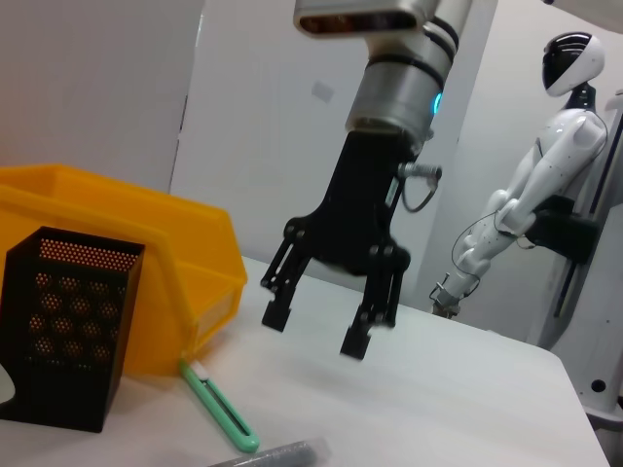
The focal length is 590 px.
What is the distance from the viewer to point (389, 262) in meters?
0.430

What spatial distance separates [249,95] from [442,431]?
562mm

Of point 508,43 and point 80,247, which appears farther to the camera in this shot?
point 508,43

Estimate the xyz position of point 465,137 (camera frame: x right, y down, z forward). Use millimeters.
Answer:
(671, -412, 2483)

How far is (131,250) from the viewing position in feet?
1.397

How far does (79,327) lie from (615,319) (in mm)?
1923

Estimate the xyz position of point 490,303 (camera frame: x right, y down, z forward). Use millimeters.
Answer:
(806, 291, 2593)

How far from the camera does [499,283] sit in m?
2.573

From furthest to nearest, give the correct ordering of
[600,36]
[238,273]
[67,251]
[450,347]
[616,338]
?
[600,36] → [616,338] → [450,347] → [238,273] → [67,251]

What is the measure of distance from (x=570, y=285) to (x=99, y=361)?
1.882 m

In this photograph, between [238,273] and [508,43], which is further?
[508,43]

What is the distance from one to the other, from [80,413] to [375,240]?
22.8cm

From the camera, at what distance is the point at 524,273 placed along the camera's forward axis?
2545mm

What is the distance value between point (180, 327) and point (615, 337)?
72.65 inches

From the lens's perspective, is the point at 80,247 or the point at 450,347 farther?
the point at 450,347

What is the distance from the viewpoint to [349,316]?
0.726 m

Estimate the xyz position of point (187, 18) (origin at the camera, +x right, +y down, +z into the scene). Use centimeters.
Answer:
(-16.4, -30.4, 83.5)

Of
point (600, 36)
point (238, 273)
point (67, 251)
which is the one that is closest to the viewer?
point (67, 251)

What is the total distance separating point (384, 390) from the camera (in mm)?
547

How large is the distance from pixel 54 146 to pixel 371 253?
38.7 centimetres

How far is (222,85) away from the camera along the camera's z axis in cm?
87.8

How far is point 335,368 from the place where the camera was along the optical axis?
0.569 metres

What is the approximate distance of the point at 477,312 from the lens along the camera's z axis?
8.560 ft
